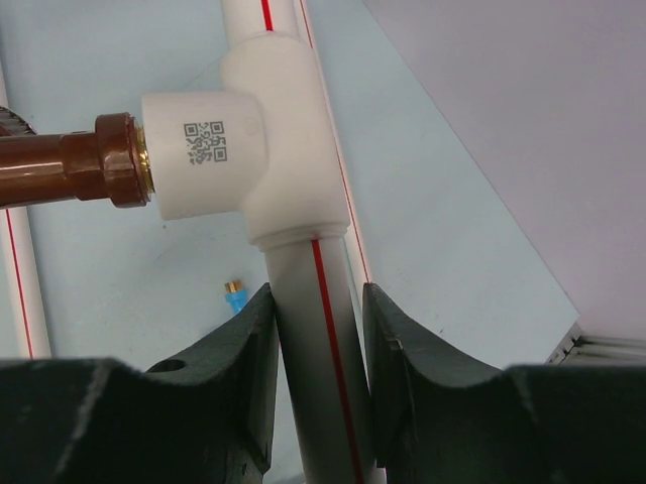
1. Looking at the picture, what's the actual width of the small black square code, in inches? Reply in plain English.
Something like 0.4 inches.
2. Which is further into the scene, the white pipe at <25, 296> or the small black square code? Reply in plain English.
It's the white pipe.
